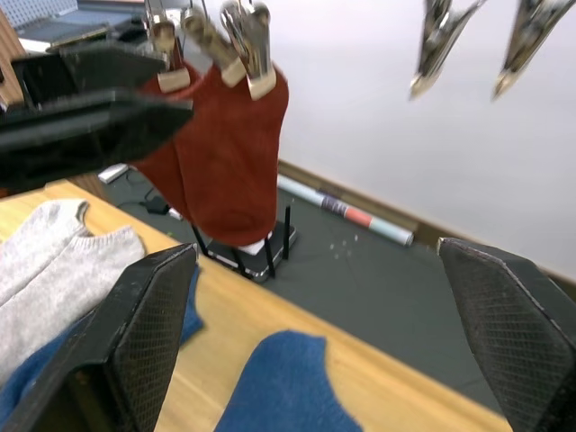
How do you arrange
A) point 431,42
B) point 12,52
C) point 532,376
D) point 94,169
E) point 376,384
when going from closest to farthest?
1. point 532,376
2. point 94,169
3. point 431,42
4. point 376,384
5. point 12,52

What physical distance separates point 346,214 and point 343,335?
1061mm

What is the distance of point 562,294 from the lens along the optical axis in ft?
0.222

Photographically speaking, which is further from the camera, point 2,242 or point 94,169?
point 2,242

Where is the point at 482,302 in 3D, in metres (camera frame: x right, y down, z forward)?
(0.045, 0.021, 0.081)

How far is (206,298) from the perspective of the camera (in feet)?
1.106

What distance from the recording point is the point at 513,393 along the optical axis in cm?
7.0

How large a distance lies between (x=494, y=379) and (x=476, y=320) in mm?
13

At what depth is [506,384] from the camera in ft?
0.237

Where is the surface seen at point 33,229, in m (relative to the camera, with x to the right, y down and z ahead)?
(-0.292, 0.020, 0.398)

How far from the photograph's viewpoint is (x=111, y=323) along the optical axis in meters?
0.063

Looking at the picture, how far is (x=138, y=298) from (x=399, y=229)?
1.287m

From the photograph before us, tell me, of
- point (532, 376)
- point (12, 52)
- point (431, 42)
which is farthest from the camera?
point (12, 52)

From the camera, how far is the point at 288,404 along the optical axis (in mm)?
264

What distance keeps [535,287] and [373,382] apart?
23.7cm

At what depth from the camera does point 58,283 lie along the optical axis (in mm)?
344

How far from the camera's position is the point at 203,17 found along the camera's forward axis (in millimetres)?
193

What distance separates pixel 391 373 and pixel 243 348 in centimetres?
12.3

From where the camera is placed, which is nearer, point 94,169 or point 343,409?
point 94,169

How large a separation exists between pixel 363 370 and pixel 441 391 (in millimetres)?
59

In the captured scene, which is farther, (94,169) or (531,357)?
(94,169)

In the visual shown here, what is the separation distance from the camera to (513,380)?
70 mm

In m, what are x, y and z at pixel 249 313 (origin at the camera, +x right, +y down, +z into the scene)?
(-0.036, 0.093, 0.325)
